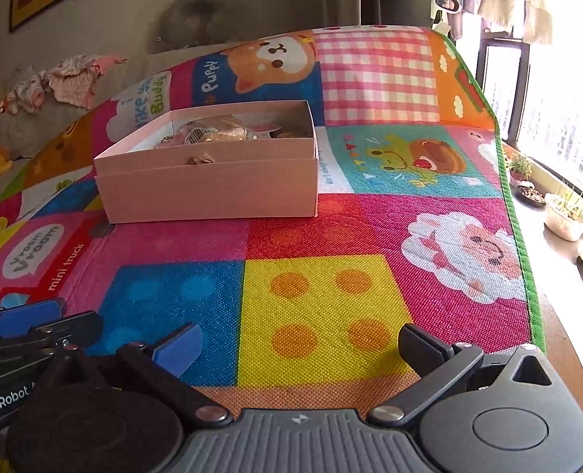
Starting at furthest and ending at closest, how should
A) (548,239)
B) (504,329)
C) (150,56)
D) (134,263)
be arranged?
(548,239)
(150,56)
(134,263)
(504,329)

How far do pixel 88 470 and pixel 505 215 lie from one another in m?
0.36

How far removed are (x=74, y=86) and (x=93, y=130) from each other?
0.84m

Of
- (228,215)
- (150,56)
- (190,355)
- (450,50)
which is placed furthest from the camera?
(150,56)

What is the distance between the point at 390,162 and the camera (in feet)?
1.19

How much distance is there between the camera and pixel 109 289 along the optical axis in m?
0.18

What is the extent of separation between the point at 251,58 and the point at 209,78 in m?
0.07

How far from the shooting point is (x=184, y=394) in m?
0.06

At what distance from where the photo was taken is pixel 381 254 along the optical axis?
0.22 meters

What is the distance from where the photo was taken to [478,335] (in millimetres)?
149

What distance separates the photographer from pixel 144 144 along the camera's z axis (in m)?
0.30

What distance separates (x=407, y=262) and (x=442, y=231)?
0.06m

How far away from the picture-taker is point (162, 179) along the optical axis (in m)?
0.23

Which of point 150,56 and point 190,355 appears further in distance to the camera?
point 150,56

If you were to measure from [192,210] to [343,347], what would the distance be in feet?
0.55

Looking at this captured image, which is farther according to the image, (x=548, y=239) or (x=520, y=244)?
(x=548, y=239)

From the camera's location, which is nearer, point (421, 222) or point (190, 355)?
point (190, 355)

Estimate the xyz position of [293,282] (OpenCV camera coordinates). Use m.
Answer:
(0.001, 0.030, 0.193)

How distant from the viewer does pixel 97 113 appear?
42.6cm

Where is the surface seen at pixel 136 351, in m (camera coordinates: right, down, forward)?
(-0.049, 0.036, 0.081)

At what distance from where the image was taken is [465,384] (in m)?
0.07

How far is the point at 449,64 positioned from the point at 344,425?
0.56m

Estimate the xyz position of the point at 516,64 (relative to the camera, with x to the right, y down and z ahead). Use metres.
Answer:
(1.887, -1.513, 1.687)
